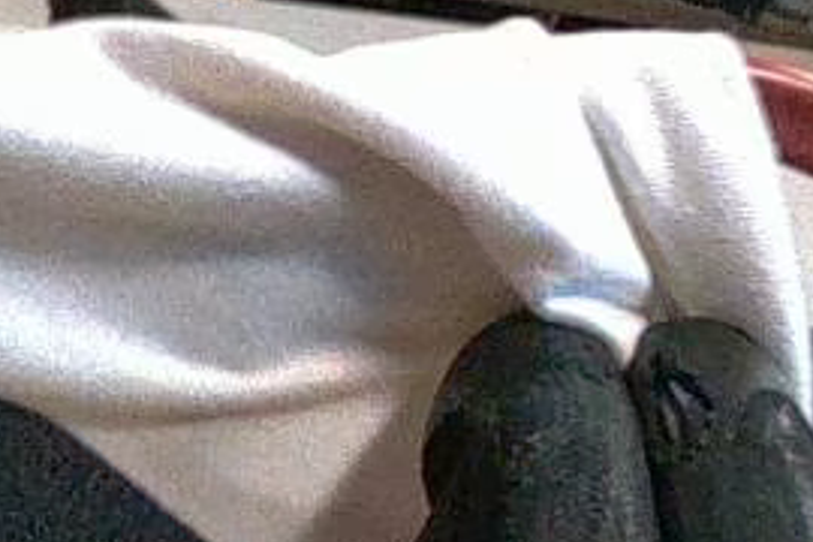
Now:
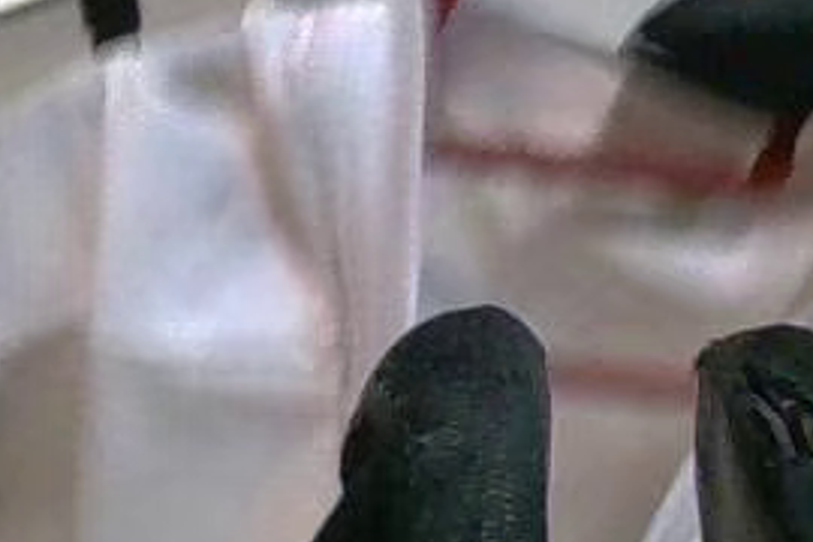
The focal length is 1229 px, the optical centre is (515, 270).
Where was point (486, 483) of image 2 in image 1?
on the gripper
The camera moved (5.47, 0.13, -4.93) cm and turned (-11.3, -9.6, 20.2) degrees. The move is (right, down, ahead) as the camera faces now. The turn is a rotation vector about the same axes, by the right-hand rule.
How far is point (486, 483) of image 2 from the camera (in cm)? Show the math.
Match in image 1: it moves with the camera, so can't triangulate
Depth by eye ≈ 7.3 cm
